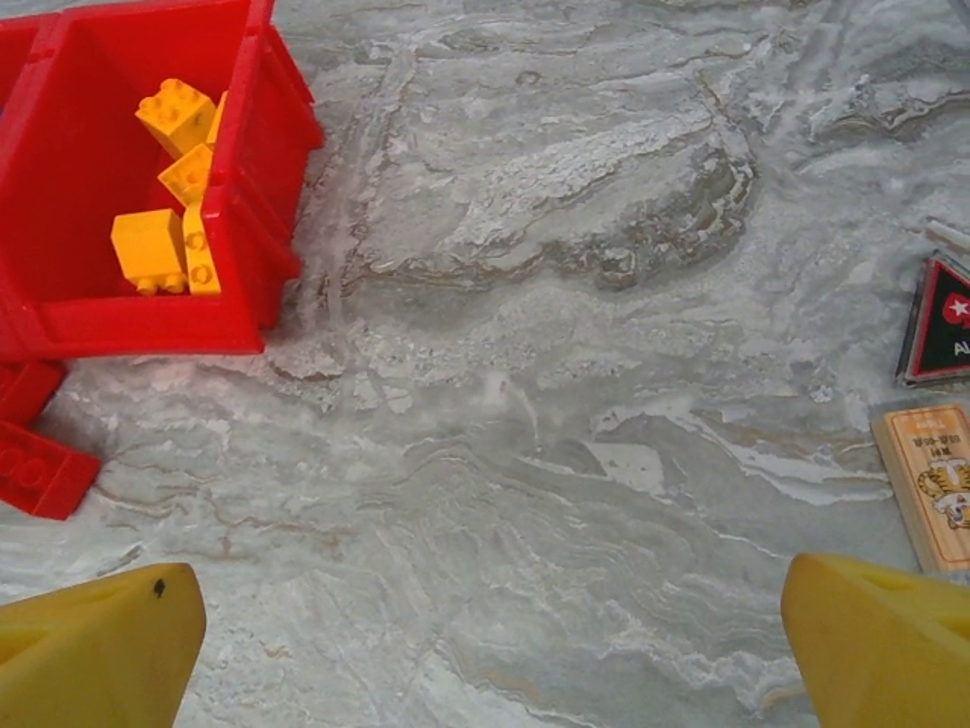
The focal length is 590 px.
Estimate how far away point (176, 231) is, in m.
0.30
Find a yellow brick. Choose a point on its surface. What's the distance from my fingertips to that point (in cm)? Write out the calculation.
Where the fingertips would meet: at (493, 588), depth ≈ 9.3 cm
Yellow brick: at (176, 114), depth ≈ 32.0 cm
Forward = object depth − fingertip depth = 32.0 − 9.3 = 22.7 cm
Right of the fingertips ≈ -17.1 cm
Down from the fingertips ≈ -17.2 cm
Total distance = √(forward² + right² + down²) = √(22.7² + (-17.1)² + (-17.2)²) = 33.2 cm
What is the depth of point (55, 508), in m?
0.27
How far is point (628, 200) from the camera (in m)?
0.30
